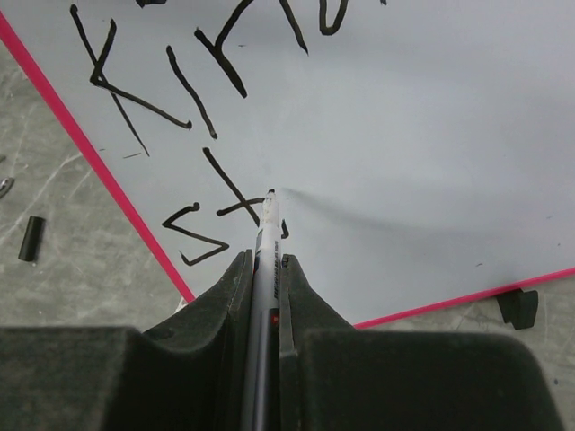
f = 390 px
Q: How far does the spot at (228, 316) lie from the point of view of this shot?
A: around 8.6 centimeters
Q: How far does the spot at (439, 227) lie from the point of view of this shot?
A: around 23.0 centimeters
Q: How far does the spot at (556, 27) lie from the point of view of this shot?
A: around 16.6 centimeters
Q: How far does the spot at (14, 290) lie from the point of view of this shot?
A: around 35.4 centimeters
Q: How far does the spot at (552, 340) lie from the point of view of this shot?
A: around 28.2 centimeters
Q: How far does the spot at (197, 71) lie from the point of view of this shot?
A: around 16.0 centimeters
